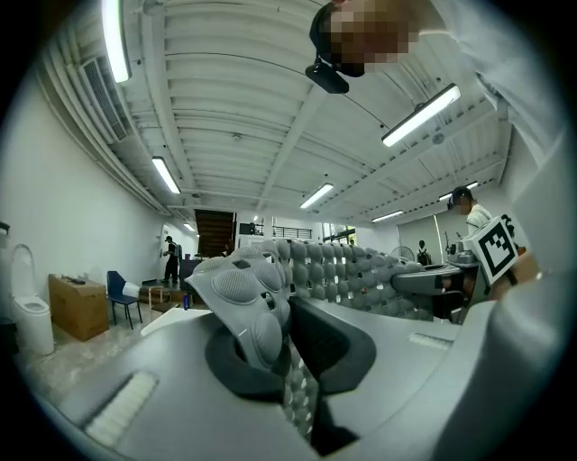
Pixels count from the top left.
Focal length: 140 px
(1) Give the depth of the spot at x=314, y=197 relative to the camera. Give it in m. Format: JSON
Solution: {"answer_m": 2.99}
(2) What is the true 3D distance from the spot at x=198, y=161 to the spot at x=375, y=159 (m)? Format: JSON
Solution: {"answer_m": 3.27}
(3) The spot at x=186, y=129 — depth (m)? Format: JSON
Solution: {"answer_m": 1.39}
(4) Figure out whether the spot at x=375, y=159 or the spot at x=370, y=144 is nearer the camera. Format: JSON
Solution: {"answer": "spot at x=370, y=144"}
